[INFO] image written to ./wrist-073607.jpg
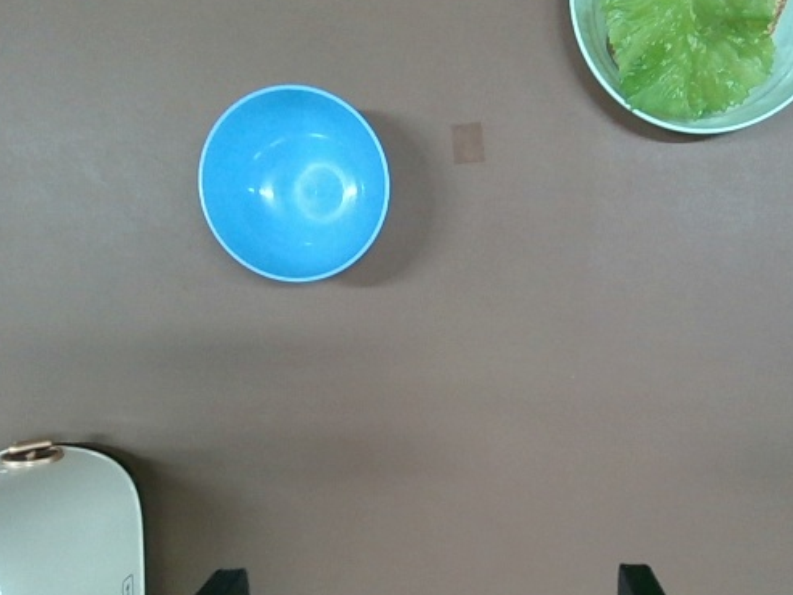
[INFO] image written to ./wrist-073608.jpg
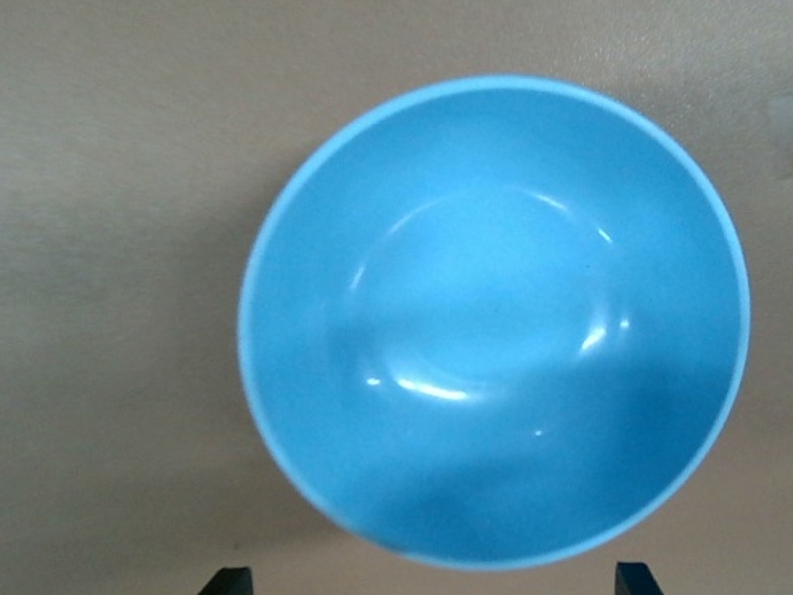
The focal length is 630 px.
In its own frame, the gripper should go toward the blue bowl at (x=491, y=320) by 15 mm to the right and 66 mm up.
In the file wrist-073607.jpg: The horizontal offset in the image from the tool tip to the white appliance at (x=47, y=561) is 274 mm to the left.
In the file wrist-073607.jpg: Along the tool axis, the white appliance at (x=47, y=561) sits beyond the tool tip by 236 mm.
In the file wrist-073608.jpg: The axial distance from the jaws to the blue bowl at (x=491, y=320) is 45 mm.
